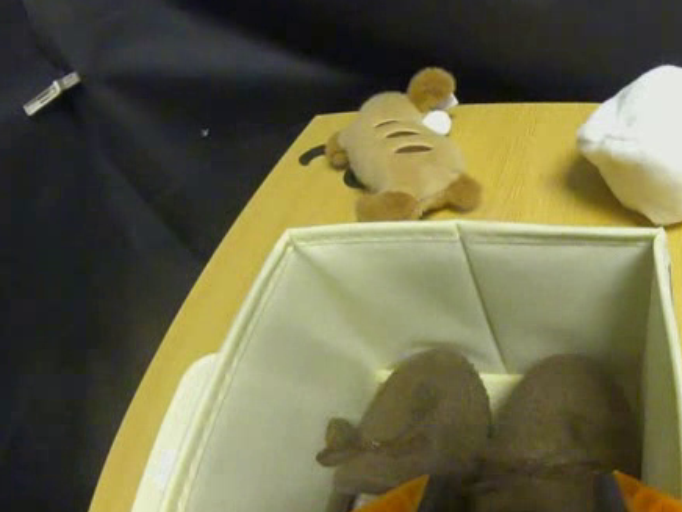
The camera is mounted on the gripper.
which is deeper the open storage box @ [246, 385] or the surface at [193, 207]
surface at [193, 207]
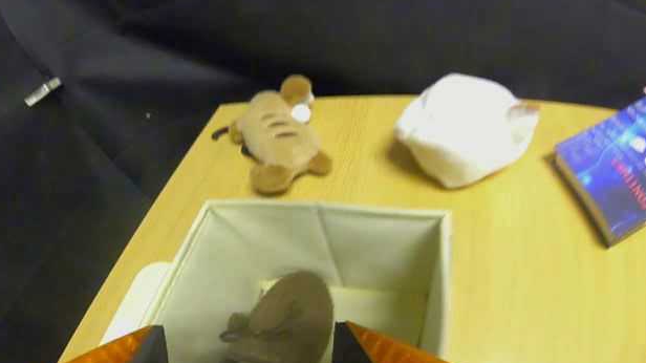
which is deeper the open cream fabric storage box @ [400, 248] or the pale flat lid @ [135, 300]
pale flat lid
